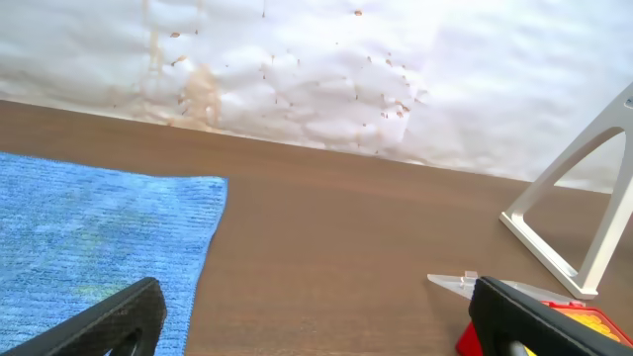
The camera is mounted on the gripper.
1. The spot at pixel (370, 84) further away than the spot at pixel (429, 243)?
yes
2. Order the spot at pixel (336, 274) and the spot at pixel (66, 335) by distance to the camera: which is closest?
Pretty sure it's the spot at pixel (66, 335).
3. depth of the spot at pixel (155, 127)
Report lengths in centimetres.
About 56.9 cm from the camera.
